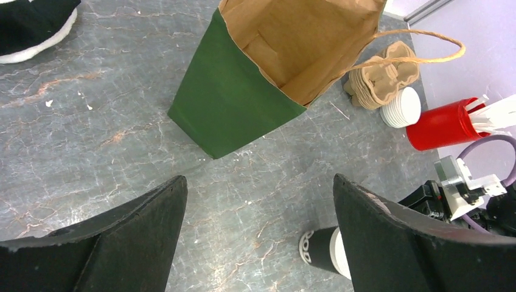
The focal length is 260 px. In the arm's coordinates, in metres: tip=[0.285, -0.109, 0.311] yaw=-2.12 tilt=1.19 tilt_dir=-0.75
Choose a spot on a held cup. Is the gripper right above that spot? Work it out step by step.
Held cup: at (319, 249)
Where the gripper would land: (173, 202)
Gap right in the image ≈ 0.225 m
Gap up in the image ≈ -0.075 m
Image right, in the arm's axes = (cos(yaw), sin(yaw)) = (cos(-2.12), sin(-2.12)) = (-0.522, -0.853)
Image up, in the arm's axes = (-sin(yaw), cos(yaw)) = (0.853, -0.522)
Move = gap right * image right + gap up * image up = 0.225 * (-0.522, -0.853) + (-0.075) * (0.853, -0.522) = (-0.181, -0.153) m
Goal = tip + move = (0.285, -0.109) + (-0.181, -0.153) = (0.104, -0.262) m
Length of the move = sqrt((-0.181)^2 + (-0.153)^2) = 0.237 m
Lined up (within 0.02 m)? 0.237 >= 0.02, so no
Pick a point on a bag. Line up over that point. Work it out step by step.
Bag: at (237, 103)
Where the gripper would land: (173, 202)
Gap right in the image ≈ 0.025 m
Gap up in the image ≈ 0.091 m
Image right, in the arm's axes = (cos(yaw), sin(yaw)) = (cos(-2.12), sin(-2.12)) = (-0.522, -0.853)
Image up, in the arm's axes = (-sin(yaw), cos(yaw)) = (0.853, -0.522)
Move = gap right * image right + gap up * image up = 0.025 * (-0.522, -0.853) + 0.091 * (0.853, -0.522) = (0.065, -0.069) m
Goal = tip + move = (0.285, -0.109) + (0.065, -0.069) = (0.350, -0.178) m
Length of the move = sqrt(0.065^2 + (-0.069)^2) = 0.095 m
Lined up before the move (within 0.02 m)? 0.095 >= 0.02, so no
